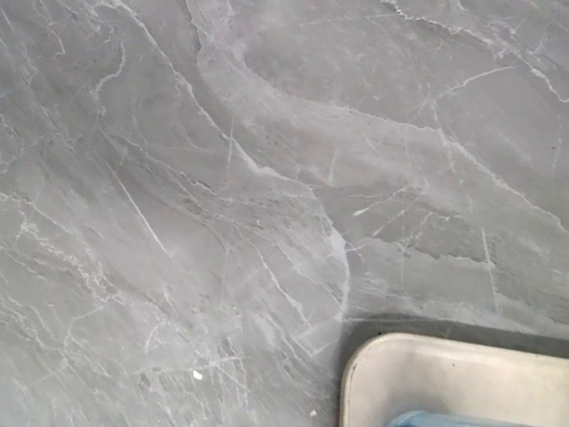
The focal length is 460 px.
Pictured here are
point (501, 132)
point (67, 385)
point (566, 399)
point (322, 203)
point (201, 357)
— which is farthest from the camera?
point (501, 132)

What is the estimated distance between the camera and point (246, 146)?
0.979ft

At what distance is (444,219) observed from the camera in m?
0.334

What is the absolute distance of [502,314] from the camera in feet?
1.097

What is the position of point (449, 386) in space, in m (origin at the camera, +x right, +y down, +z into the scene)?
(0.092, 0.095, 0.310)

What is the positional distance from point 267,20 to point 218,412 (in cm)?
24.0

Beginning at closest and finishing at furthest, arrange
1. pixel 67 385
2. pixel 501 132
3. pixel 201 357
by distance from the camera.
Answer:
pixel 67 385 < pixel 201 357 < pixel 501 132

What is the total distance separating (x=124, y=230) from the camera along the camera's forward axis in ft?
0.860

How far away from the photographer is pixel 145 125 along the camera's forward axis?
278 mm

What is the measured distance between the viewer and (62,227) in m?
0.250

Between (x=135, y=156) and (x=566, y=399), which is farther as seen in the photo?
(x=566, y=399)

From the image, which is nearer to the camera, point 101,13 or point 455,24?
point 101,13

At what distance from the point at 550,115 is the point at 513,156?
0.146 ft

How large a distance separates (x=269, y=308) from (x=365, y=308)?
6.1 centimetres

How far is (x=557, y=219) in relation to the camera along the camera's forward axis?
0.362 m

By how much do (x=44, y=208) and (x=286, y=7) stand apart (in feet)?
0.691

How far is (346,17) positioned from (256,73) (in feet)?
0.266

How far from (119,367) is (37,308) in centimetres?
5.6

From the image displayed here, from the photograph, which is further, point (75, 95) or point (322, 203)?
point (322, 203)

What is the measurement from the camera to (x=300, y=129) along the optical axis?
31.4 centimetres

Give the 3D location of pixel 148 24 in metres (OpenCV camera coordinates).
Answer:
(-0.093, -0.119, 0.291)

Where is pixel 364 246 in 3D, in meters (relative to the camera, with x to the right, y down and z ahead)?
(0.045, 0.019, 0.312)

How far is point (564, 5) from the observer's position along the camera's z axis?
40.5 cm
